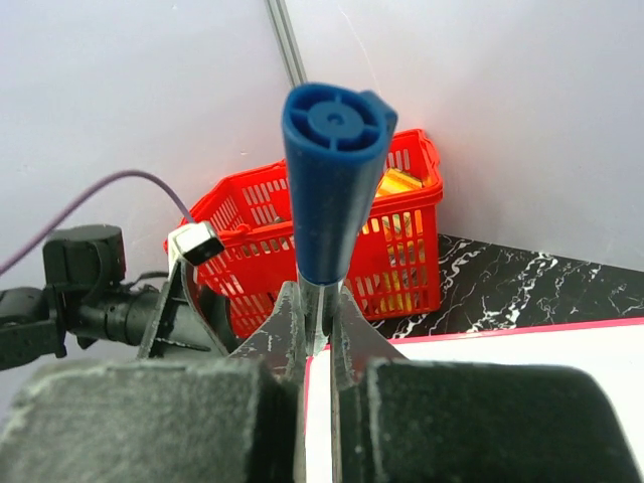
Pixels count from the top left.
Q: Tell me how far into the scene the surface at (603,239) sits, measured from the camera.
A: Approximately 63.6 cm.
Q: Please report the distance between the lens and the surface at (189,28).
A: Approximately 75.9 cm.
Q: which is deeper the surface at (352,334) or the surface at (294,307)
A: The surface at (294,307).
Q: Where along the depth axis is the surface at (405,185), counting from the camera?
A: Approximately 71.5 cm.
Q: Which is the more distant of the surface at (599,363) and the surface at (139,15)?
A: The surface at (139,15).
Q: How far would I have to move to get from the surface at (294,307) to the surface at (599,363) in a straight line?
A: Approximately 30.5 cm.
